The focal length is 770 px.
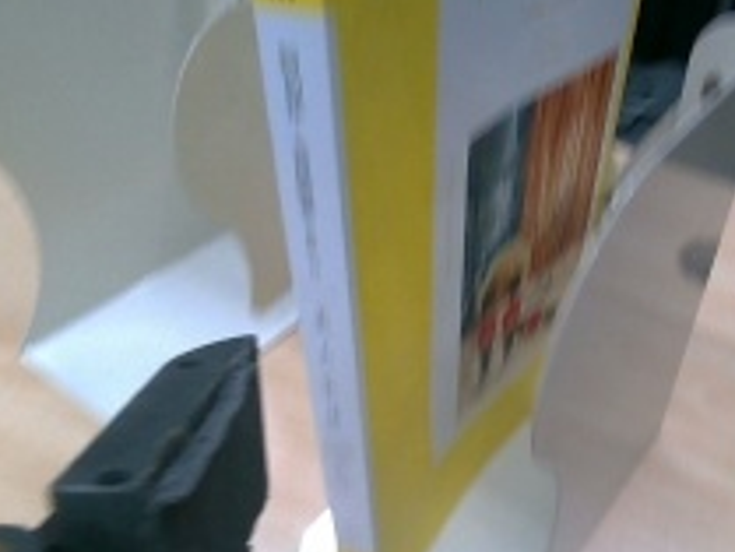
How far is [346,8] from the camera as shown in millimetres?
137

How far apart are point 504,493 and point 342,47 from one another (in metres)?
0.203

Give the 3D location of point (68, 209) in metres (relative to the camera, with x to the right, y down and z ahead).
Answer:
(-0.131, -0.029, 0.356)

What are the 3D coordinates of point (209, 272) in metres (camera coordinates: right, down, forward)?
(-0.081, -0.001, 0.409)

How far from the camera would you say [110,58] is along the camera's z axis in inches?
13.55

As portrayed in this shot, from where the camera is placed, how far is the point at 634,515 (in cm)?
27.8

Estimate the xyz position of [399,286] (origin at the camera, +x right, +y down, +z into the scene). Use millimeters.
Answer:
(8, 3, 186)

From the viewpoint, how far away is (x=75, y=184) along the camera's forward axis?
0.353m

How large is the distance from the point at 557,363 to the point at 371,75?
0.278 feet

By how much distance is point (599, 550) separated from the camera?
26.7 cm

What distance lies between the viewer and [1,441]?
12.81 inches

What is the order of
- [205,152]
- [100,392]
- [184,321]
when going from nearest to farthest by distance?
1. [205,152]
2. [100,392]
3. [184,321]

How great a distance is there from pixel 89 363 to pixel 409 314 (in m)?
0.213

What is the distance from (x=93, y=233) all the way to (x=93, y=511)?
32.4 centimetres

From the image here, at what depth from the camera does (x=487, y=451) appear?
0.292 m

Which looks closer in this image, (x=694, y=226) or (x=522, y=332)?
(x=694, y=226)

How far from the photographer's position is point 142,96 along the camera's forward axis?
1.188ft

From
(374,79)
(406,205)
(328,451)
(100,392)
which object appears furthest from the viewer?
(100,392)

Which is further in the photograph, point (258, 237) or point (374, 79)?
point (258, 237)

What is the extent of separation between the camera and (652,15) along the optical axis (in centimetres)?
204.1

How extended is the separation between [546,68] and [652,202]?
4.8cm

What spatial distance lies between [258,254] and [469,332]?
0.486 ft

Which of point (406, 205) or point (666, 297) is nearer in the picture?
point (406, 205)
